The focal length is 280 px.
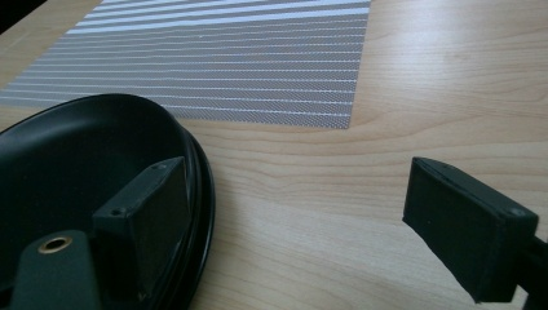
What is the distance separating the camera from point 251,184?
7.60 inches

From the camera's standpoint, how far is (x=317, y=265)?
0.500 ft

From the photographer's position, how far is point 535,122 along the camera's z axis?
0.171m

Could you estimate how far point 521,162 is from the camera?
159 mm

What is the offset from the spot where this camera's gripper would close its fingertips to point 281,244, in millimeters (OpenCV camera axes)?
(-4, 46, 51)

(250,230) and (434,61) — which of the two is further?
(434,61)

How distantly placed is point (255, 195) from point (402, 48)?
0.176m

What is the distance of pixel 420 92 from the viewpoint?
205 mm

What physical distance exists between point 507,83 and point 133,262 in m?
0.243

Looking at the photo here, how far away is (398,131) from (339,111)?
0.146 feet

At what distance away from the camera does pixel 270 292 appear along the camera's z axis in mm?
150

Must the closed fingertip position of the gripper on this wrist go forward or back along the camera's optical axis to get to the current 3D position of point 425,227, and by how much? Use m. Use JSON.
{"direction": "back", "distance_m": 0.026}

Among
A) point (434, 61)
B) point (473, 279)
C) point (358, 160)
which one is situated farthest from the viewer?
point (434, 61)

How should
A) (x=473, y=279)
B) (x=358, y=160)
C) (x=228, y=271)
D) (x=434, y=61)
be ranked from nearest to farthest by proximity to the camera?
(x=473, y=279)
(x=228, y=271)
(x=358, y=160)
(x=434, y=61)

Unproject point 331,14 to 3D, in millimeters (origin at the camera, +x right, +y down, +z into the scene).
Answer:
(61, -146, 292)

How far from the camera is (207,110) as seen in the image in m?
0.249

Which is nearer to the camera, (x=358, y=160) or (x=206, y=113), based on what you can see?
(x=358, y=160)

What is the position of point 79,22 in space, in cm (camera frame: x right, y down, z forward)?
(-31.2, -21.2, 44.8)

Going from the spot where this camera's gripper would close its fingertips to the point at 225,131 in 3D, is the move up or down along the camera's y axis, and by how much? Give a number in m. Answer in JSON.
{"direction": "up", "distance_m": 0.026}

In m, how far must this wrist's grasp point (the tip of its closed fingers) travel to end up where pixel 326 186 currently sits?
0.072

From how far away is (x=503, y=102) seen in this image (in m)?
0.184

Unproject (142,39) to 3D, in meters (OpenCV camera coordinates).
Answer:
(-0.169, -0.149, 0.361)

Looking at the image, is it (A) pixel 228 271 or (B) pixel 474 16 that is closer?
(A) pixel 228 271

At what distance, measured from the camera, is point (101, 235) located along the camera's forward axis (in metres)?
0.063

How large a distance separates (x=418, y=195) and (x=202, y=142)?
0.174 meters

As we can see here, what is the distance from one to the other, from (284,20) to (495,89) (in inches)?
8.23

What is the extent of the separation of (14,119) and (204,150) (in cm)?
26.0
